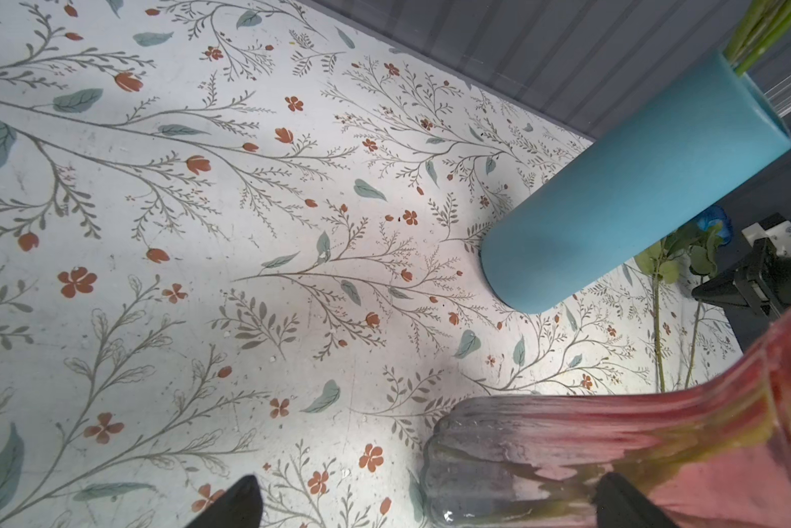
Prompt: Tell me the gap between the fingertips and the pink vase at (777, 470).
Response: Approximately 8.7 cm.

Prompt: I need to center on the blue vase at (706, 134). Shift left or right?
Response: Right, as far as I can tell.

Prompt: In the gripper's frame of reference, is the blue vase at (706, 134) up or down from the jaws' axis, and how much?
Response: Go 7.8 cm up.

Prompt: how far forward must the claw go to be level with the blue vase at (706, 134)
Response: The blue vase at (706, 134) is 15.0 cm ahead.

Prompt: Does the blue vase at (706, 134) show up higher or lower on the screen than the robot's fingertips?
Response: The blue vase at (706, 134) is higher in the image.

